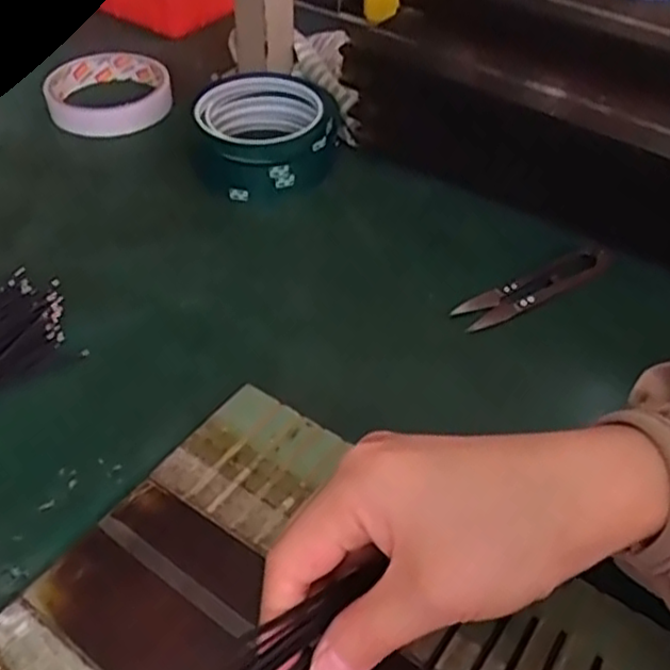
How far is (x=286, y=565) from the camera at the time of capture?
0.236 m

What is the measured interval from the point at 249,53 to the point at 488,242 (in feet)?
0.728

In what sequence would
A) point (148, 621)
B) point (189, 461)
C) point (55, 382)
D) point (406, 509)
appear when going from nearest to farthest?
point (406, 509) < point (148, 621) < point (189, 461) < point (55, 382)

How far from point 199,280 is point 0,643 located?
208 mm

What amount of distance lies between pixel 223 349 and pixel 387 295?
0.310 ft

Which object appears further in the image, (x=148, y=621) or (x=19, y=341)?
(x=19, y=341)

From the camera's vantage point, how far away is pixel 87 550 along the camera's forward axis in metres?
0.289

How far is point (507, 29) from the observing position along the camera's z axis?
0.431m

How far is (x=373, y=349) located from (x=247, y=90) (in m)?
0.213

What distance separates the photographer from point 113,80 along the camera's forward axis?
1.839 feet

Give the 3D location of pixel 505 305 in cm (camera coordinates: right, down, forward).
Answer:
(9.1, -1.6, 38.9)

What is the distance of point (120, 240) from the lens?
42.7cm

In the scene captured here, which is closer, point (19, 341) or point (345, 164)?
point (19, 341)

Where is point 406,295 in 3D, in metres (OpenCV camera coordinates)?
(0.039, -0.021, 0.397)

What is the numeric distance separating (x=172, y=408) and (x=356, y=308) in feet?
0.372

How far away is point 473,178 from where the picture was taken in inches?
17.49

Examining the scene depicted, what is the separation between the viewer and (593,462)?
0.748ft

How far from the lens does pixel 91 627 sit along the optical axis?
268 millimetres

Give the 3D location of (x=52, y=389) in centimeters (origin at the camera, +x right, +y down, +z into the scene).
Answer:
(-13.6, 2.6, 35.3)

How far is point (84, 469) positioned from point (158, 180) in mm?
220

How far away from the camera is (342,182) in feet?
1.544

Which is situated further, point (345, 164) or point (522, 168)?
point (345, 164)

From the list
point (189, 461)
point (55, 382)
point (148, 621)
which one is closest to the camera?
point (148, 621)
